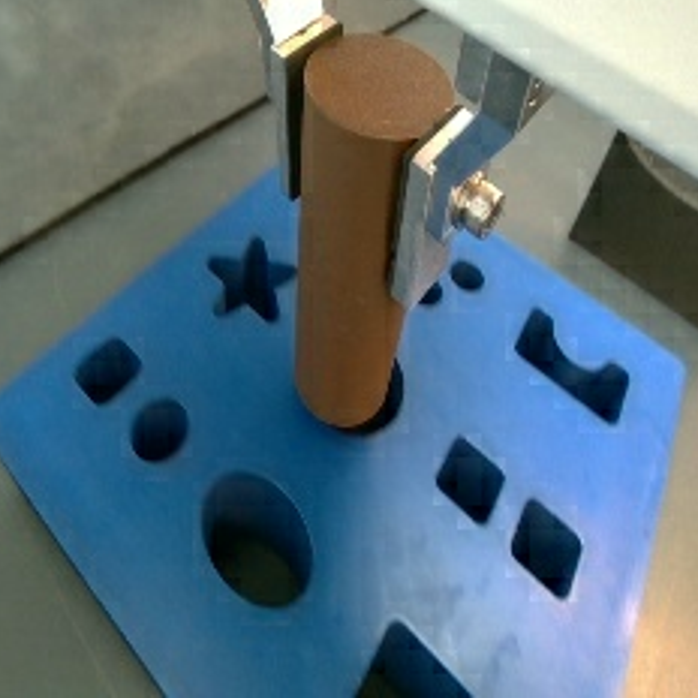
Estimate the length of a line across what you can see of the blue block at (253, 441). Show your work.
Physical size ≈ 26.5 cm
Opposite edges: (6, 390), (654, 525)
Apparent size = √((654 − 6)² + (525 − 390)²) = 662 px
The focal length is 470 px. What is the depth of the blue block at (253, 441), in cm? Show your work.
Distance = focal length × physical size / apparent size = 470 × 26.5 / 662 = 18.8 cm
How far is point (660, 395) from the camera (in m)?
0.223
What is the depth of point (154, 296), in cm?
22.3
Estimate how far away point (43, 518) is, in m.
0.165
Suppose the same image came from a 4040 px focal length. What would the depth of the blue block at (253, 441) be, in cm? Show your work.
Distance = focal length × physical size / apparent size = 4040 × 26.5 / 662 = 161.7 cm
